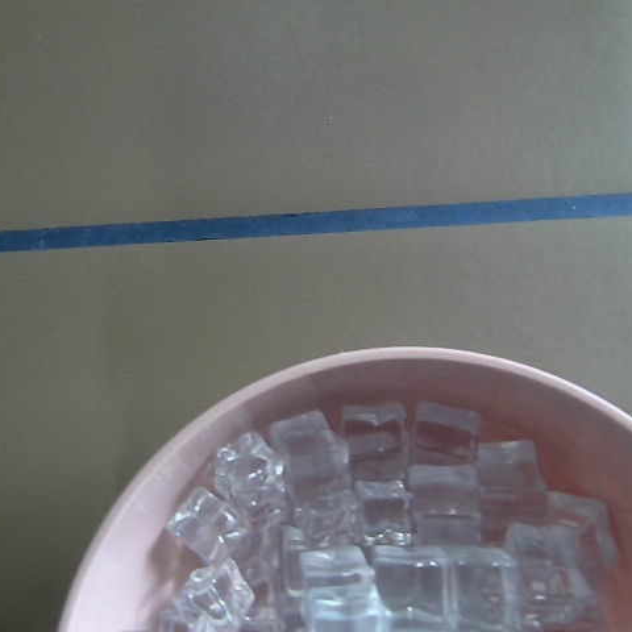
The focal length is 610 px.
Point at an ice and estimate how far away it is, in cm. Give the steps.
Location: (445, 431)
Edges: (413, 430), (475, 442)
Size in pixels = √((475 - 413)² + (442 - 430)²) = 63 px
Real size ≈ 2.2 cm
Distance = focal length × real size / size in pixels = 610 × 2.2 / 63 = 21.3 cm
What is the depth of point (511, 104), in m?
0.280
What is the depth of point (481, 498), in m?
0.211
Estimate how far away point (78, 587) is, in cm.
17.0
